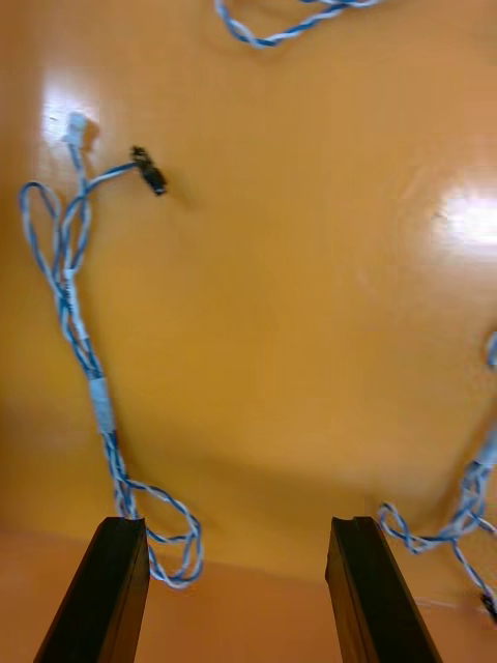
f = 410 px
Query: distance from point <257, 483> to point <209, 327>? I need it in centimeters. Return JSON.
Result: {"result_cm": 6.3}
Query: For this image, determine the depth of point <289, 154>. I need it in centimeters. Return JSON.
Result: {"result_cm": 12.6}
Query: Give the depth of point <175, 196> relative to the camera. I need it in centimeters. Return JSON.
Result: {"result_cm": 12.9}
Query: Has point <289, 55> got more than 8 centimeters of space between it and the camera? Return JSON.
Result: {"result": true}
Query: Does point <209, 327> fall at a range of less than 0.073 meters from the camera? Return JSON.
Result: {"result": false}
